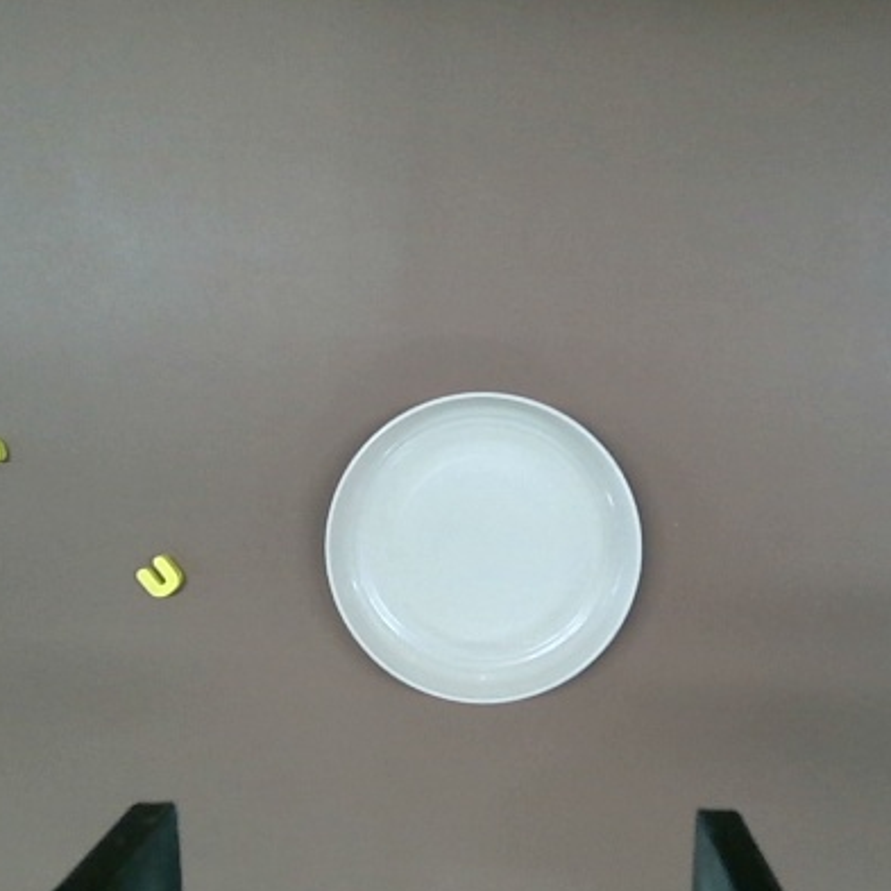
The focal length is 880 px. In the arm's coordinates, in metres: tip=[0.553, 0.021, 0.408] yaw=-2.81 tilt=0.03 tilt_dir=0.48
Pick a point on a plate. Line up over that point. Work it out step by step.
Plate: at (484, 533)
Where the gripper would land: (498, 525)
Offset right in the image ≈ -0.009 m
Offset up in the image ≈ -0.005 m
Image right, in the arm's axes = (cos(yaw), sin(yaw)) = (cos(-2.81), sin(-2.81)) = (-0.946, -0.326)
Image up, in the arm's axes = (-sin(yaw), cos(yaw)) = (0.326, -0.946)
Move = offset right × image right + offset up × image up = -0.009 × (-0.946, -0.326) + (-0.005) × (0.326, -0.946) = (0.007, 0.008) m
New position = tip + move = (0.553, 0.021) + (0.007, 0.008) = (0.560, 0.029) m
Distance to move = √(0.007² + 0.008²) = 0.011 m
Lined up before the move (within 0.02 m)? 0.011 < 0.02, so yes
